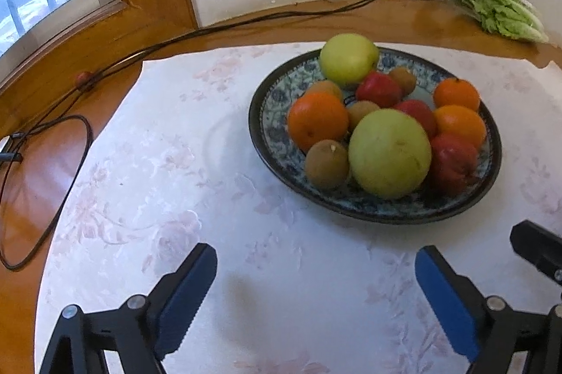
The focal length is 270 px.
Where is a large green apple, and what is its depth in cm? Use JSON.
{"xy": [389, 152], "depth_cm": 11.2}
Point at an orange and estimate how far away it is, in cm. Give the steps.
Pixel: (317, 116)
Opposite edges: (287, 129), (345, 108)
Apparent size = √((345 - 287)² + (129 - 108)²) = 62 px
Real size ≈ 3.4 cm
Depth = focal length × real size / apparent size = 270 × 3.4 / 62 = 14.8 cm
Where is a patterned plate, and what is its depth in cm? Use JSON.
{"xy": [271, 103], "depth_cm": 18.3}
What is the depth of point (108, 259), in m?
0.120
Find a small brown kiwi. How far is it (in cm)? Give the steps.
Pixel: (326, 165)
Opposite edges: (326, 140), (326, 189)
Apparent size = 189 - 140 = 49 px
Real size ≈ 2.5 cm
Depth = focal length × real size / apparent size = 270 × 2.5 / 49 = 13.8 cm
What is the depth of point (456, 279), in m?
0.079
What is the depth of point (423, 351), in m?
0.097
